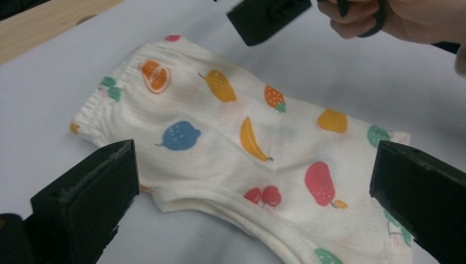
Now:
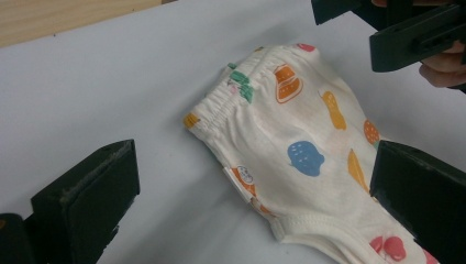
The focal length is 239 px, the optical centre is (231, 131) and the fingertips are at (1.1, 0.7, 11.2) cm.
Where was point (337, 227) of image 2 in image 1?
[203, 188]
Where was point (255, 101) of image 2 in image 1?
[124, 98]
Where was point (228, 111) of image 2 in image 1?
[99, 113]
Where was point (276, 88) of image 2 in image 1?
[146, 82]
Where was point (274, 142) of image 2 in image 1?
[149, 129]
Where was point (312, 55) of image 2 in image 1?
[178, 43]
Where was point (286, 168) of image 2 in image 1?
[149, 149]
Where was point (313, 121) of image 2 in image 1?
[197, 101]
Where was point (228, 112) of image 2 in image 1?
[99, 114]
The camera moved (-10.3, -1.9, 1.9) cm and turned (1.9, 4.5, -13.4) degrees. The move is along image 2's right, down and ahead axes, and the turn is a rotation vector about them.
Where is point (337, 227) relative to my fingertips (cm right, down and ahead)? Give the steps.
Match in image 1: (203, 188)
Lens distortion: small
Corrected for the turn = (203, 188) rotated by (-1.9, -4.5, 13.4) degrees = (170, 187)
Disparity in x = 170 - 337 = -167 px
Pixels from centre = 170 - 231 = -61 px
Depth = (focal length * move right - pixels from centre * move ahead) / disparity = (239 * (-10.3) - (-61) * 1.9) / (-167) = (-2461.7 - (-115.9)) / (-167) = -2345.8 / (-167) = 14.0 cm
Right of the camera = (x - centre x) * depth / focal length = (337 - 231) * 14.0 / 239 = 6.2 cm
Down from the camera = (y - centre y) * depth / focal length = (227 - 131) * 14.0 / 239 = 5.6 cm
From the fingertips = (right, down, depth) - fingertips = (6.2, 5.6, 14.0) - (1.1, 0.7, 11.2) = (5.1, 4.9, 2.8) cm
Would the fingertips close on that exact spot? no
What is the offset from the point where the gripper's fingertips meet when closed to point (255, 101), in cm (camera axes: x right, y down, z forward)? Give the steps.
Match in image 1: (124, 98)
Lens distortion: small
Corrected for the turn = (124, 98) rotated by (-1.9, -4.5, 13.4) degrees = (112, 78)
Disparity in x = 112 - 255 = -143 px
Pixels from centre = 112 - 231 = -119 px
Depth = (focal length * move right - pixels from centre * move ahead) / disparity = (239 * (-10.3) - (-119) * 1.9) / (-143) = (-2461.7 - (-226.1)) / (-143) = -2235.6 / (-143) = 15.6 cm
Right of the camera = (x - centre x) * depth / focal length = (255 - 231) * 15.6 / 239 = 1.6 cm
Down from the camera = (y - centre y) * depth / focal length = (101 - 131) * 15.6 / 239 = -2.0 cm
From the fingertips = (right, down, depth) - fingertips = (1.6, -2.0, 15.6) - (1.1, 0.7, 11.2) = (0.5, -2.7, 4.4) cm
Would the fingertips close on that exact spot? no
